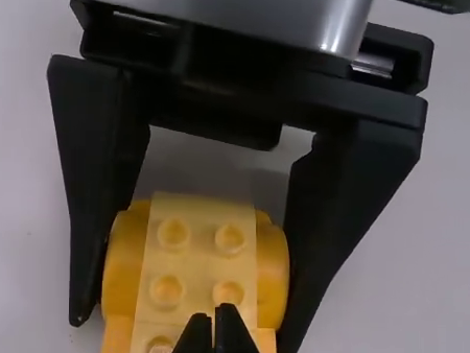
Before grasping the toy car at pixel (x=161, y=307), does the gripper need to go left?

Yep.

